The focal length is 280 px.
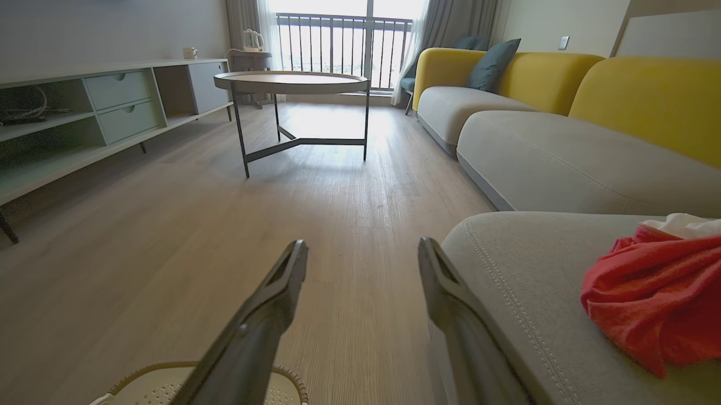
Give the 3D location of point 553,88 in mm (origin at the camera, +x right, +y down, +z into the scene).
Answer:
(1104, -641, 1546)

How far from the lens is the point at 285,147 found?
1.576 meters

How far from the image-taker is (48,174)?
39.74 inches

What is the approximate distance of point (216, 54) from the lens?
2831mm

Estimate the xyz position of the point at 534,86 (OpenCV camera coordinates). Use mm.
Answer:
(1102, -720, 1718)

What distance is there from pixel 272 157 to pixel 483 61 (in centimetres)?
188.8

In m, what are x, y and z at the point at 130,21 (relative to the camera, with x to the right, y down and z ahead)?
(-1.524, -1.199, 1.771)

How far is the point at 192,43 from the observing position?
2.431m

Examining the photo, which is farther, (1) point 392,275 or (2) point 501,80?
(2) point 501,80

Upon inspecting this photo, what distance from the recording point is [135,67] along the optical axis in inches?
53.30

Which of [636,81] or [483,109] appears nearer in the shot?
[636,81]

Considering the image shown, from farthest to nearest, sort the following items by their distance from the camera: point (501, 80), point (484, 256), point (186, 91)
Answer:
1. point (501, 80)
2. point (186, 91)
3. point (484, 256)

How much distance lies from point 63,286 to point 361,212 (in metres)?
0.952

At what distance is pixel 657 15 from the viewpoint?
1288 mm

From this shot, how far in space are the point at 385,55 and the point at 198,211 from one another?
10.142 feet

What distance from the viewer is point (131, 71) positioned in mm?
1361

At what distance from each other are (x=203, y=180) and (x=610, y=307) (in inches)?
60.38

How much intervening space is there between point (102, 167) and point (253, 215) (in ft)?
3.757

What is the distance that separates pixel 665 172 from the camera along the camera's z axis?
60.1 cm

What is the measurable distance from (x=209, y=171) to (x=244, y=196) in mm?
412

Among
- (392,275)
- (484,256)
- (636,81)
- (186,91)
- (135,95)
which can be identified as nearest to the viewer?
(484,256)

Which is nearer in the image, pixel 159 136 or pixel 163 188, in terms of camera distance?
pixel 163 188

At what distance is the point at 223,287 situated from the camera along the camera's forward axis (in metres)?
0.764
